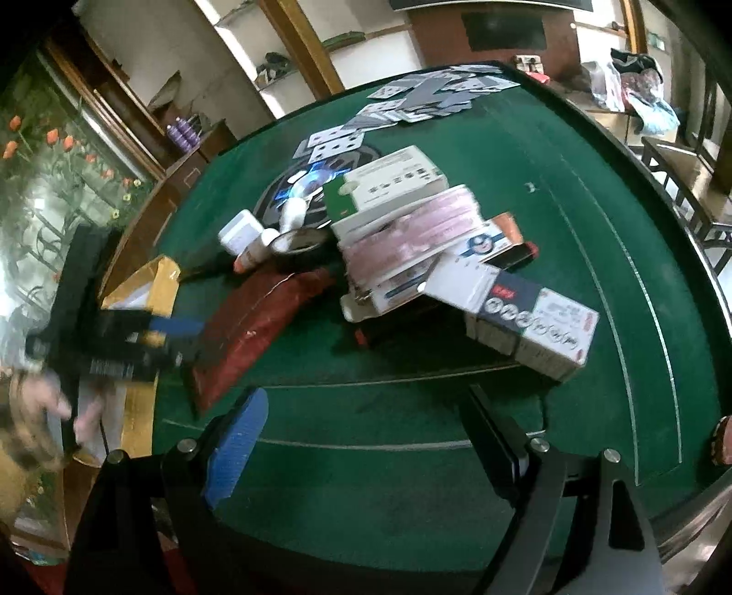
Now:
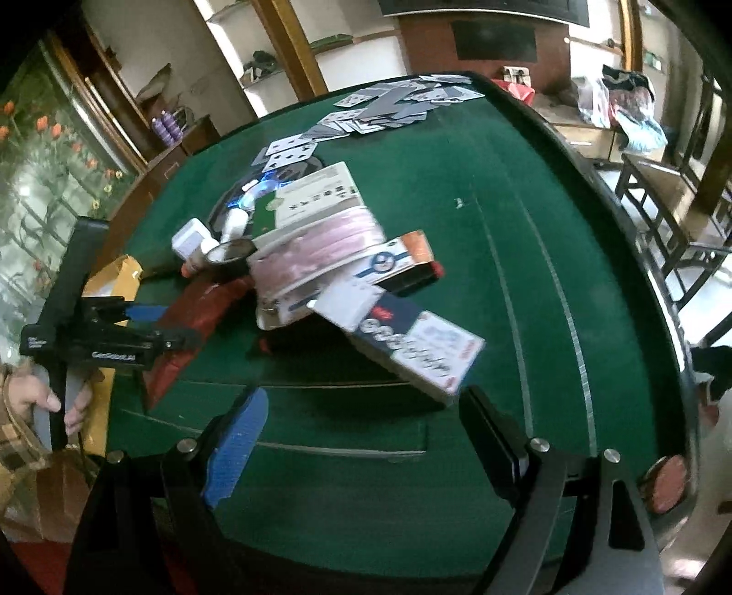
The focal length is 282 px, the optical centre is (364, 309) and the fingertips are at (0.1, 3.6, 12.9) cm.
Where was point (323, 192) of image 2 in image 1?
[403, 174]
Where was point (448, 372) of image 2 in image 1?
[576, 345]
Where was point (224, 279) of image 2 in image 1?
[294, 271]
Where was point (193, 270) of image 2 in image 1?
[249, 265]
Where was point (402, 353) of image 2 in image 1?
[532, 330]
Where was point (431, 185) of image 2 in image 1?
[498, 170]
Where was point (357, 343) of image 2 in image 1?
[471, 327]
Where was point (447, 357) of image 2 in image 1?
[573, 331]
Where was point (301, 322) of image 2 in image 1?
[400, 309]
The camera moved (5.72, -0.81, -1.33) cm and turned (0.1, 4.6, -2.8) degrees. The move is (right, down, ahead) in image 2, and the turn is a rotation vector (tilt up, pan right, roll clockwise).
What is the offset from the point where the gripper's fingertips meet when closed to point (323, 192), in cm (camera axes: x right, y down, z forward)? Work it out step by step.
Same point in image 1: (403, 174)
Lens distortion: too large to triangulate
Estimated depth ≈ 23.5 cm
Right of the camera ≈ -3.7 cm
Down from the camera ≈ -10.5 cm
From the fingertips = (right, down, depth) − fingertips = (-3.7, -10.5, 23.5) − (0.1, 3.6, 12.9) = (-3.8, -14.1, 10.6) cm
Would closing now pinch that exact spot? no
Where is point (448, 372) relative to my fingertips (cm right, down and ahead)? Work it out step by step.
Same point in image 1: (576, 345)
Lens distortion: too large to triangulate
Estimated depth ≈ 13.8 cm
Right of the camera ≈ 4.3 cm
Down from the camera ≈ 3.2 cm
From the fingertips = (right, down, depth) − fingertips = (4.3, 3.2, 13.8) − (0.1, 3.6, 12.9) = (4.2, -0.4, 0.9) cm
Would closing now pinch that exact spot? maybe
